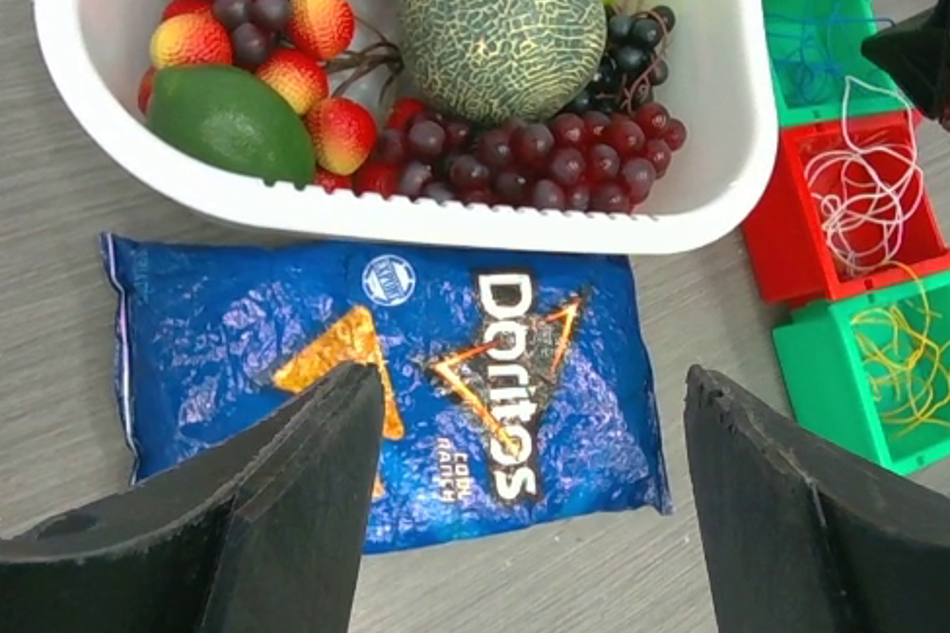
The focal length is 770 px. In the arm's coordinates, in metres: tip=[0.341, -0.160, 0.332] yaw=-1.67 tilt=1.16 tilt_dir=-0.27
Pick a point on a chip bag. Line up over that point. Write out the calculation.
Chip bag: pixel (413, 380)
Spot straight below the gripper: (327, 448)
Gap right in the picture: about 0.043 m
Gap up in the picture: about 0.037 m
Picture right, in the arm's axes = (cos(yaw), sin(yaw)) = (cos(-1.67), sin(-1.67)) = (-0.099, -0.995)
Picture up, in the arm's axes = (-sin(yaw), cos(yaw)) = (0.995, -0.099)
Move = gap right * picture right + gap up * picture up = 0.043 * (-0.099, -0.995) + 0.037 * (0.995, -0.099) = (0.033, -0.046) m
New position = tip + move = (0.341, -0.160) + (0.033, -0.046) = (0.374, -0.206) m
Distance to move = sqrt(0.033^2 + (-0.046)^2) = 0.057 m
Lined up already (within 0.02 m)? 0.057 >= 0.02, so no
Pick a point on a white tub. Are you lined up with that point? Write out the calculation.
White tub: pixel (71, 30)
Spot straight below the gripper: (327, 448)
Gap right in the picture: about -0.123 m
Gap up in the picture: about 0.146 m
Picture right, in the arm's axes = (cos(yaw), sin(yaw)) = (cos(-1.67), sin(-1.67)) = (-0.099, -0.995)
Picture up, in the arm's axes = (-sin(yaw), cos(yaw)) = (0.995, -0.099)
Move = gap right * picture right + gap up * picture up = -0.123 * (-0.099, -0.995) + 0.146 * (0.995, -0.099) = (0.157, 0.108) m
New position = tip + move = (0.341, -0.160) + (0.157, 0.108) = (0.498, -0.052) m
Distance to move = sqrt(0.157^2 + 0.108^2) = 0.191 m
Lined up (within 0.02 m)? 0.191 >= 0.02, so no
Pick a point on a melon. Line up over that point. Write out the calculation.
Melon: pixel (503, 20)
Spot straight below the gripper: (327, 448)
Gap right in the picture: about 0.057 m
Gap up in the picture: about 0.211 m
Picture right, in the arm's axes = (cos(yaw), sin(yaw)) = (cos(-1.67), sin(-1.67)) = (-0.099, -0.995)
Picture up, in the arm's axes = (-sin(yaw), cos(yaw)) = (0.995, -0.099)
Move = gap right * picture right + gap up * picture up = 0.057 * (-0.099, -0.995) + 0.211 * (0.995, -0.099) = (0.204, -0.078) m
New position = tip + move = (0.341, -0.160) + (0.204, -0.078) = (0.545, -0.238) m
Distance to move = sqrt(0.204^2 + (-0.078)^2) = 0.218 m
Lined up already (within 0.02 m)? 0.218 >= 0.02, so no
